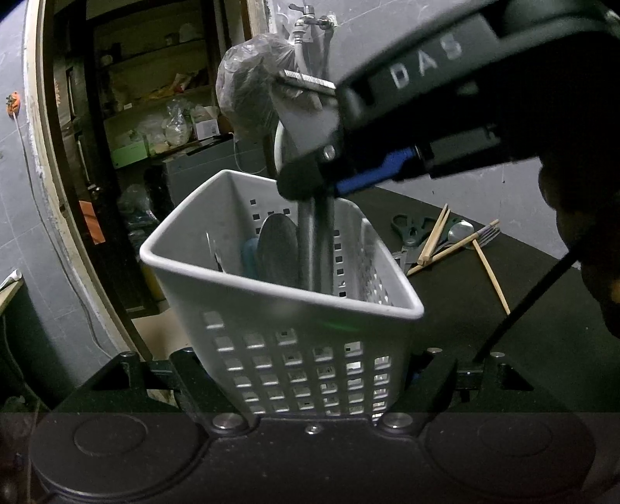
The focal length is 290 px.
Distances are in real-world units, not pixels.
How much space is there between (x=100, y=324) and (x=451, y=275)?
100.6cm

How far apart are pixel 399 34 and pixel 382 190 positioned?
377 mm

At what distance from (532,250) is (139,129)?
7.046ft

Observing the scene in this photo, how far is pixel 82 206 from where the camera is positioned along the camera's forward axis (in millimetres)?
1192

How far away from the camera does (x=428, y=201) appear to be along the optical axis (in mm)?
573

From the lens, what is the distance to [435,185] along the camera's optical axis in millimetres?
538

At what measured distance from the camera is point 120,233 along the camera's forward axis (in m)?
1.360

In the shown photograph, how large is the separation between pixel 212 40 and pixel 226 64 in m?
1.419

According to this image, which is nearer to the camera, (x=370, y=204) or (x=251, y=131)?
(x=370, y=204)

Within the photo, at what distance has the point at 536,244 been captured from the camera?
0.367m

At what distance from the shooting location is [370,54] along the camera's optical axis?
52.8 cm

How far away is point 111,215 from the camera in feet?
4.258

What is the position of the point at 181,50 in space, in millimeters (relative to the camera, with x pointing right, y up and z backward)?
(-898, 1481, -1396)

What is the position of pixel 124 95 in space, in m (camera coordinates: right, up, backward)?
(-1.272, 1.162, -1.380)

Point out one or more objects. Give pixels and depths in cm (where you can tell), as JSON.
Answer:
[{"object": "blue-handled utensil", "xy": [250, 258]}, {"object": "black table", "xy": [460, 304], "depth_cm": 29.5}, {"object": "fork", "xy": [486, 235], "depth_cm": 40.6}, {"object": "white perforated basket", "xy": [295, 349]}, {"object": "open doorway", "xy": [136, 136], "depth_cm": 156.0}, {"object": "metal spoon", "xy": [278, 248]}]

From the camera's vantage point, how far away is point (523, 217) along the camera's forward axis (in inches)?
14.78

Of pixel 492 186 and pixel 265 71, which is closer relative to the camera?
pixel 492 186

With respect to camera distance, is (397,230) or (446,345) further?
(397,230)
